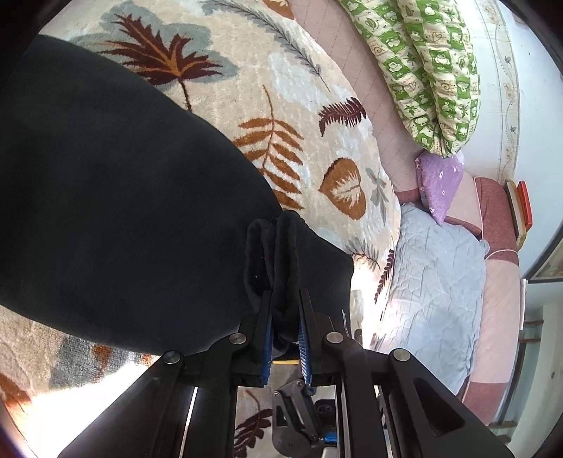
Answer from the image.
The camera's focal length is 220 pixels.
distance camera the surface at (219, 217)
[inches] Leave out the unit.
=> 5.0
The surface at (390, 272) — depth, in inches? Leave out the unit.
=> 22.6
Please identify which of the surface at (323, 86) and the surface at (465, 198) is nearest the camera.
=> surface at (323, 86)
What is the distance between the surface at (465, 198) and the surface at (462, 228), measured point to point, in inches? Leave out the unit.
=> 5.4
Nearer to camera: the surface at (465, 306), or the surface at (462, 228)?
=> surface at (465, 306)
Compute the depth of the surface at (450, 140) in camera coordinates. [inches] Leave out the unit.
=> 12.5
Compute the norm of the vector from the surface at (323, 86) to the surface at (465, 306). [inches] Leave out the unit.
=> 31.7
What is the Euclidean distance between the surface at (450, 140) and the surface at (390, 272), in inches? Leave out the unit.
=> 15.6
